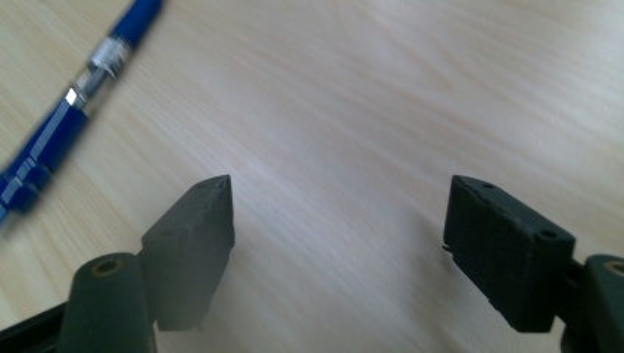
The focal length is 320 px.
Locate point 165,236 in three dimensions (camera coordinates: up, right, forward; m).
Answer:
(-0.012, -0.029, 0.064)

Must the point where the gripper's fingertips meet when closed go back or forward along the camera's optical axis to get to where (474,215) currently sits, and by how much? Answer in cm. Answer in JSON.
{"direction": "back", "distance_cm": 3.2}

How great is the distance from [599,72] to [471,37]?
6.3 centimetres

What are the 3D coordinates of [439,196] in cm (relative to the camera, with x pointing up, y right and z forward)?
(-0.8, 4.9, 12.3)

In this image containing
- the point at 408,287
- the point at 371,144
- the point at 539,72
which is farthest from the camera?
the point at 539,72

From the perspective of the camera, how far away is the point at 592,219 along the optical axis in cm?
12.0

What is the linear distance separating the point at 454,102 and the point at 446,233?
0.069 m

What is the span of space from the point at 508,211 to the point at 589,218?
0.077m

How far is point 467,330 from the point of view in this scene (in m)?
0.101

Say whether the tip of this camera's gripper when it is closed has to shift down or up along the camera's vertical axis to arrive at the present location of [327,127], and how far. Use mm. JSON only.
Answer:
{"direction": "up", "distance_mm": 27}

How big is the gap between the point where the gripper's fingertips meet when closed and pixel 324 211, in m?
0.010

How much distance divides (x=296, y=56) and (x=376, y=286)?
0.111 metres

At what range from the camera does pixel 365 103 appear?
0.144 meters

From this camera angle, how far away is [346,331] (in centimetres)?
10.0

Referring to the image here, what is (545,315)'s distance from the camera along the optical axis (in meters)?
0.067

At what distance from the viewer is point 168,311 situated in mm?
65

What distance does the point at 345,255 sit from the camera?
0.111 meters

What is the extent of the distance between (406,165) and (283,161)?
0.163 feet

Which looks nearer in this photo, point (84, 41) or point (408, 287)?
point (408, 287)

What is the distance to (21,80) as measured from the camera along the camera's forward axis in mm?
146

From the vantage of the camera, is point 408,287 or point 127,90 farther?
point 127,90

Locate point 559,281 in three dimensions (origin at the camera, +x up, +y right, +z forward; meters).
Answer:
(-0.021, 0.050, 0.064)

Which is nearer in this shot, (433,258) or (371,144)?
(433,258)

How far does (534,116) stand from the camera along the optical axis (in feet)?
0.468

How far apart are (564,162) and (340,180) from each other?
0.094 metres

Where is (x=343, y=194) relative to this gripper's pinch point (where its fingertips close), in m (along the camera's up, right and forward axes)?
(-0.001, 0.003, 0.010)

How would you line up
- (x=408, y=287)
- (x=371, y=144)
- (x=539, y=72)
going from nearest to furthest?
(x=408, y=287), (x=371, y=144), (x=539, y=72)
